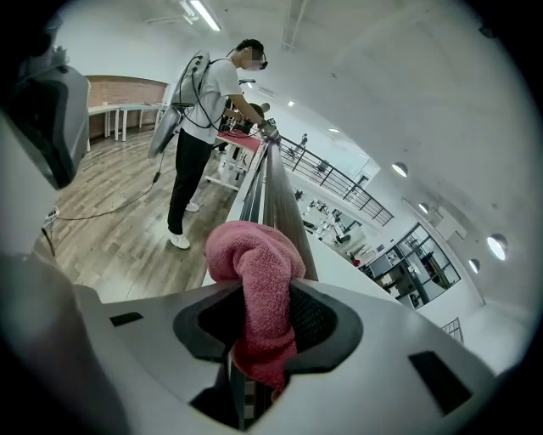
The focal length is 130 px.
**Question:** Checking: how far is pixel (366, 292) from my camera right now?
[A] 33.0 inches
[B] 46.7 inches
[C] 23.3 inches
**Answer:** [B]

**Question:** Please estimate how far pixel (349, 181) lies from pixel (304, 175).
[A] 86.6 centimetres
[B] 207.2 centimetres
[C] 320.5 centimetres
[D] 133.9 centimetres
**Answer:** [B]

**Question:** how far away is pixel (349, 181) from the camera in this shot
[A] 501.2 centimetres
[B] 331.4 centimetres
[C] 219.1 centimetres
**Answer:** [A]

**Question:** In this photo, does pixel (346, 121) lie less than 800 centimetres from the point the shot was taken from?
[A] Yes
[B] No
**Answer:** [A]

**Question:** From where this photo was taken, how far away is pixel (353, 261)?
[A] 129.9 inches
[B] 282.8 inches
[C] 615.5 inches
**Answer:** [B]

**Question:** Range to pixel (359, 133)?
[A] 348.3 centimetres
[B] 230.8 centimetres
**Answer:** [A]

